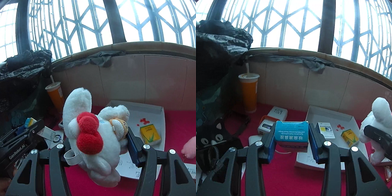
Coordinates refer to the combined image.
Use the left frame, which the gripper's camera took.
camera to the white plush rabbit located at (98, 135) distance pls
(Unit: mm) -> 68 mm
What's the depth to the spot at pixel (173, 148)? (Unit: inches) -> 7.4 in
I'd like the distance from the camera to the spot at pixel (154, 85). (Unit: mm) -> 335 mm
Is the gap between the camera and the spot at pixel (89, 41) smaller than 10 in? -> no
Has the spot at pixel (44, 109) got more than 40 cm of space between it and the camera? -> yes
